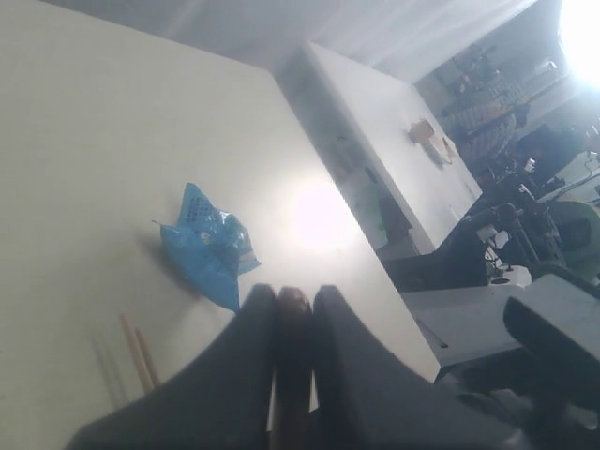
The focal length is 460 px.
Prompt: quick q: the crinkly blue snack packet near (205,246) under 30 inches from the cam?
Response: yes

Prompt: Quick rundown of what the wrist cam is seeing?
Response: A crumpled blue packet sits on a pale tabletop, with a pair of thin brown sticks near it. The dark, blurry gripper comes in from the bottom of the frame. There's a bright glare spot on the table and a cluttered room off to the right.

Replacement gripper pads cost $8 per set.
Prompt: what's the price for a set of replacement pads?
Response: $8 per set

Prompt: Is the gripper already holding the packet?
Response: No, the packet is still resting on the table.

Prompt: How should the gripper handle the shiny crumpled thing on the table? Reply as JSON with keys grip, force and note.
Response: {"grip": "pinch across the crumpled middle", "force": "light", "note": "thin wrapper, may crush or tear if squeezed hard"}

